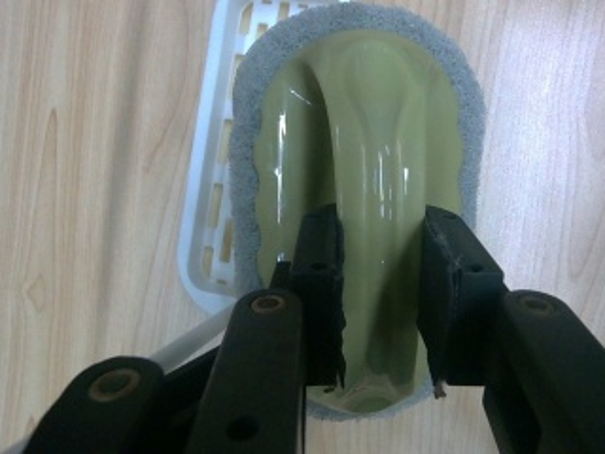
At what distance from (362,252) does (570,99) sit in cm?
16.0

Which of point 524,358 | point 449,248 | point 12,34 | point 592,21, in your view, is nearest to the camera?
point 524,358

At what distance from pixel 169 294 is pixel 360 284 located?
163 mm

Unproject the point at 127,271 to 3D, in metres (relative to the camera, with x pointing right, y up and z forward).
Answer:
(-0.095, -0.024, 0.234)

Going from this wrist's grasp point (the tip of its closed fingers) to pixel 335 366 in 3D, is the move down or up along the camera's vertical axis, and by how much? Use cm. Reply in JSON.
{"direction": "down", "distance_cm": 2.0}

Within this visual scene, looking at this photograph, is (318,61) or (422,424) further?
(422,424)

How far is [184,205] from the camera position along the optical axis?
219 mm

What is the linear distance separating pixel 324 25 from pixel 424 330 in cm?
8.7

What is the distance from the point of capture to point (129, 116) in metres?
0.225

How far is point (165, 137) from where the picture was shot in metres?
0.222

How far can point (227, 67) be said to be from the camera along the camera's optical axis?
21.1 centimetres

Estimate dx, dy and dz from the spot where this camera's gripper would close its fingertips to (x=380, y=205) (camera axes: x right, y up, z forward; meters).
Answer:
(-0.002, 0.013, -0.018)

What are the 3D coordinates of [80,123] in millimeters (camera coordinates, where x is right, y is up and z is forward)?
(-118, 55, 230)

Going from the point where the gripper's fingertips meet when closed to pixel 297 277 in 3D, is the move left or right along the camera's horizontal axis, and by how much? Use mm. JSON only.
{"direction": "left", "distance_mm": 21}

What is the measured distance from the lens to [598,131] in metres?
0.183

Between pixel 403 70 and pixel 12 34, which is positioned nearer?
pixel 403 70

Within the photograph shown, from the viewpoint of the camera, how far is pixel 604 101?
0.595 ft

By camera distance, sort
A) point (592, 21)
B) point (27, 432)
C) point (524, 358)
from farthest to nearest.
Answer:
1. point (27, 432)
2. point (592, 21)
3. point (524, 358)

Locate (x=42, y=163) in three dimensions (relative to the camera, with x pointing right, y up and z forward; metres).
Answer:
(-0.141, 0.035, 0.237)

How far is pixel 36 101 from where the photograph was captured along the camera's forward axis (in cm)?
23.4

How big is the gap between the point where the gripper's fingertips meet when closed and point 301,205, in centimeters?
2.5

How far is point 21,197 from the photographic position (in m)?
0.241

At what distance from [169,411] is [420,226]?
0.064m

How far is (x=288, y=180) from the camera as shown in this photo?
11.5 cm

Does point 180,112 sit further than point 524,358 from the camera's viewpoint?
Yes

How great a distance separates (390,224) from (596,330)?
0.541ft

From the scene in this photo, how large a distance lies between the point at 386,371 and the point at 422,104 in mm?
66
